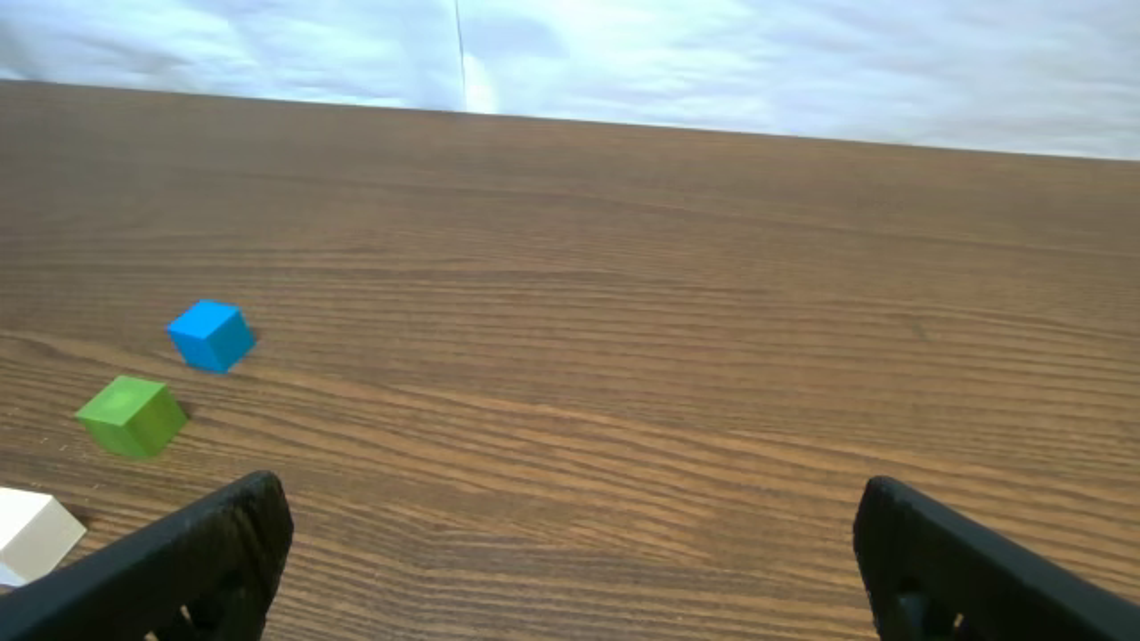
If the image were displayed upside down on a monitor, which of the green cube at (132, 417) or the white cube at (41, 531) would a viewer see further up the screen?
=> The white cube
If this photo were printed as a transparency, would the white cube at (41, 531) appear on the right or left when viewed face-up?
=> Left
